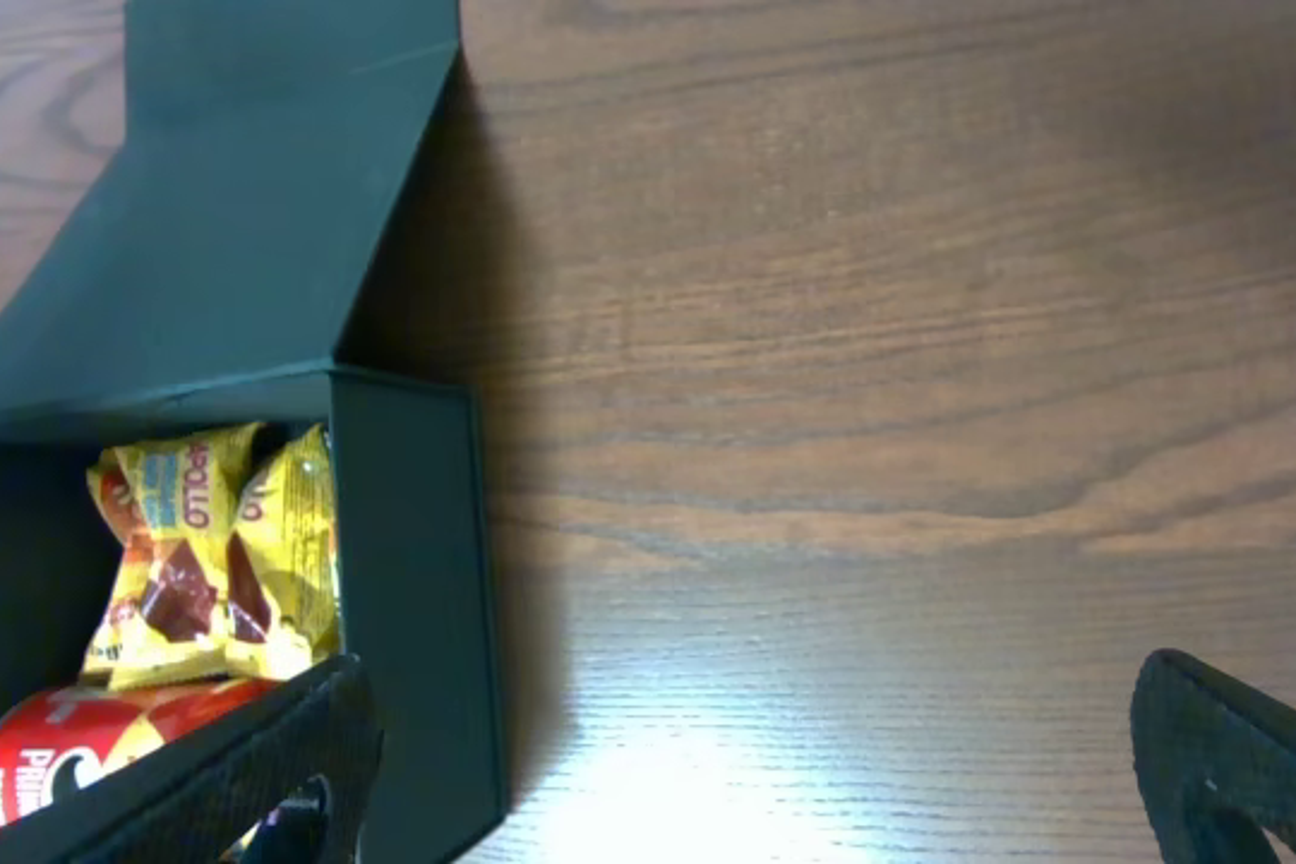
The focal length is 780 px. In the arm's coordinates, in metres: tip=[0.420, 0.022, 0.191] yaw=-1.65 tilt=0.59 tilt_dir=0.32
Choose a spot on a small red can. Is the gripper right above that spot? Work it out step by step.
Small red can: at (82, 730)
Where the gripper would land: (885, 582)
Error right in the picture ≈ -0.299 m
Error up in the picture ≈ -0.061 m
Picture right, in the arm's axes = (cos(yaw), sin(yaw)) = (cos(-1.65), sin(-1.65)) = (-0.079, -0.997)
Picture up, in the arm's axes = (-sin(yaw), cos(yaw)) = (0.997, -0.079)
Move = error right · picture right + error up · picture up = -0.299 · (-0.079, -0.997) + (-0.061) · (0.997, -0.079) = (-0.037, 0.303) m
Target = tip + move = (0.420, 0.022) + (-0.037, 0.303) = (0.383, 0.325) m
Length of the move = √((-0.037)² + 0.303²) = 0.305 m
Lined up (within 0.02 m)? 0.305 ≥ 0.02, so no
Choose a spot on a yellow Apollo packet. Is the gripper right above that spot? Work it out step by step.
Yellow Apollo packet: at (162, 634)
Where the gripper would land: (885, 582)
Error right in the picture ≈ -0.291 m
Error up in the picture ≈ -0.027 m
Picture right, in the arm's axes = (cos(yaw), sin(yaw)) = (cos(-1.65), sin(-1.65)) = (-0.079, -0.997)
Picture up, in the arm's axes = (-sin(yaw), cos(yaw)) = (0.997, -0.079)
Move = error right · picture right + error up · picture up = -0.291 · (-0.079, -0.997) + (-0.027) · (0.997, -0.079) = (-0.004, 0.292) m
Target = tip + move = (0.420, 0.022) + (-0.004, 0.292) = (0.416, 0.314) m
Length of the move = √((-0.004)² + 0.292²) = 0.292 m
Lined up (within 0.02 m)? 0.292 ≥ 0.02, so no
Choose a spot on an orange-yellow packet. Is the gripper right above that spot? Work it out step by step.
Orange-yellow packet: at (284, 613)
Where the gripper would land: (885, 582)
Error right in the picture ≈ -0.232 m
Error up in the picture ≈ -0.016 m
Picture right, in the arm's axes = (cos(yaw), sin(yaw)) = (cos(-1.65), sin(-1.65)) = (-0.079, -0.997)
Picture up, in the arm's axes = (-sin(yaw), cos(yaw)) = (0.997, -0.079)
Move = error right · picture right + error up · picture up = -0.232 · (-0.079, -0.997) + (-0.016) · (0.997, -0.079) = (0.002, 0.233) m
Target = tip + move = (0.420, 0.022) + (0.002, 0.233) = (0.422, 0.255) m
Length of the move = √(0.002² + 0.233²) = 0.233 m
Lined up (within 0.02 m)? 0.233 ≥ 0.02, so no
